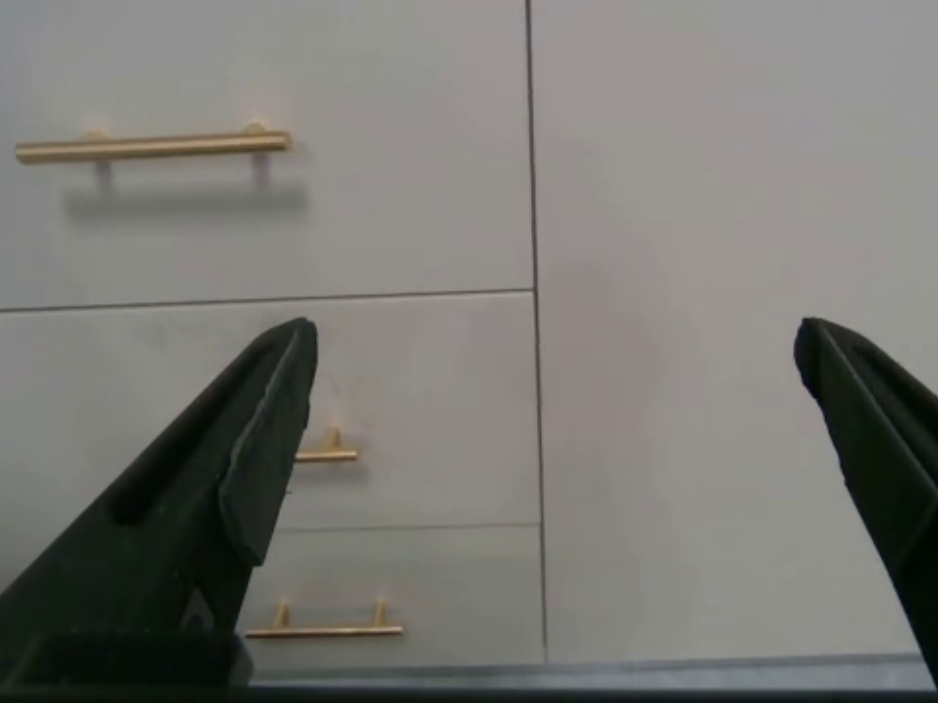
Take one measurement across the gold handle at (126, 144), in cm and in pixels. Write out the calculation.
Physical size ≈ 14.3 cm
Endpoints: (16, 151), (289, 136)
Apparent size = sqrt((289 - 16)^2 + (151 - 136)^2) = 273 px
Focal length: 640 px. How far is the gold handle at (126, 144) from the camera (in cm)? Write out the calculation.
Distance from the camera = focal length * physical size / apparent size = 640 * 14.3 / 273 = 33.5 cm
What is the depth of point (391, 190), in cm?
37.0
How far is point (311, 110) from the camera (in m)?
0.340
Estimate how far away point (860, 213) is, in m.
0.384
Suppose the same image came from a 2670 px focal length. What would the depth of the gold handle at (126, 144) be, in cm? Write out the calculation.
Distance from the camera = focal length * physical size / apparent size = 2670 * 14.3 / 273 = 139.9 cm
